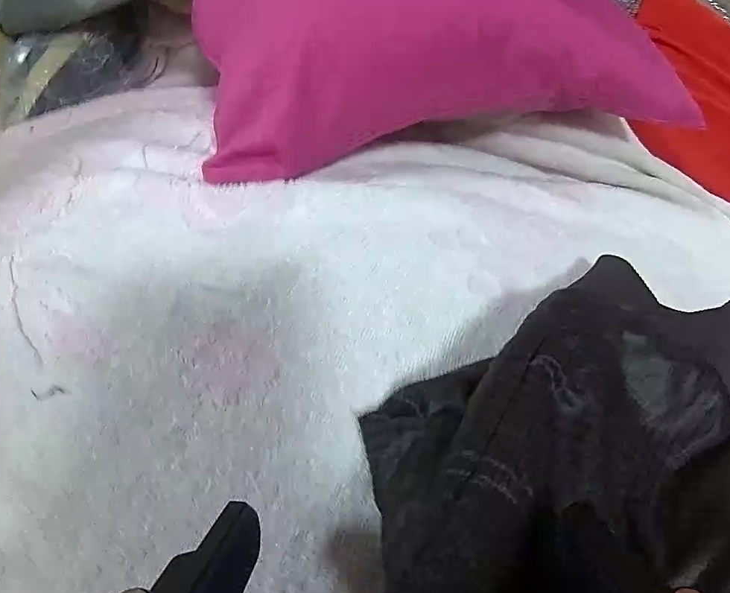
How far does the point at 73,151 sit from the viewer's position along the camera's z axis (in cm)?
27.5

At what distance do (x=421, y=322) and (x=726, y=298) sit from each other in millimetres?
285

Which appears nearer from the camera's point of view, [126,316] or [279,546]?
[279,546]

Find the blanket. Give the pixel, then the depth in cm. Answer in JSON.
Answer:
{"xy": [108, 322], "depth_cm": 17.8}

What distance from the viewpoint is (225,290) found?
198 millimetres

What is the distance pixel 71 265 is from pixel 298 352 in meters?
0.132

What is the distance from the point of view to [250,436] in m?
0.154

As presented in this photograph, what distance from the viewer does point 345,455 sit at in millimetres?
155

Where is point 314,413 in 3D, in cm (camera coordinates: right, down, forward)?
(-1.9, 4.3, 16.4)

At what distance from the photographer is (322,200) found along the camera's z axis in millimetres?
250

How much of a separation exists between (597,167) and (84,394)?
0.409 m

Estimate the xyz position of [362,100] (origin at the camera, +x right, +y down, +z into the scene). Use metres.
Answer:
(-0.003, -0.114, 0.249)

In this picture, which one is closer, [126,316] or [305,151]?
[126,316]

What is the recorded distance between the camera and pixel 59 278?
0.633 ft

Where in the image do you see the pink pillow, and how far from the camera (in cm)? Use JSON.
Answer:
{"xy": [392, 46], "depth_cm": 23.5}

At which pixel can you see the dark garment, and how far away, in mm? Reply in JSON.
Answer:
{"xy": [614, 471], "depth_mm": 116}

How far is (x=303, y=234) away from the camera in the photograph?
230 mm

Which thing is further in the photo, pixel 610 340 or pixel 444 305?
pixel 444 305

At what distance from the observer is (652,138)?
0.514 m

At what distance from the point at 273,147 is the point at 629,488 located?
0.237 meters
